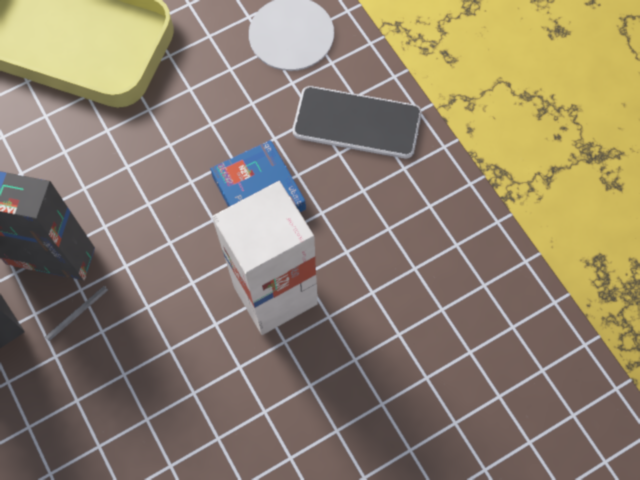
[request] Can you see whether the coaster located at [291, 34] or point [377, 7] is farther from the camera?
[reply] Farther: point [377, 7]
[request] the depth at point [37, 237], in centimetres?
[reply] Approximately 91.0cm.
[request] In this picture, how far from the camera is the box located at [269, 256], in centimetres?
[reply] Around 81.3cm.
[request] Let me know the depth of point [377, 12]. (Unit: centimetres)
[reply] It's roughly 219.3cm from the lens.
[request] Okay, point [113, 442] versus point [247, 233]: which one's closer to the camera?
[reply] Should be point [247, 233].
